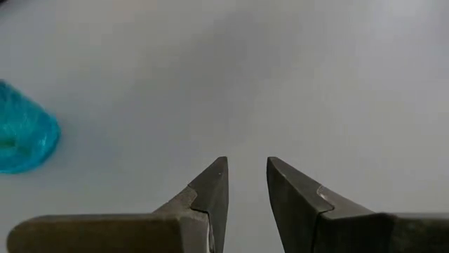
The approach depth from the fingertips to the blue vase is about 3 inches.
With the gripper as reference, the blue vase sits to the left.
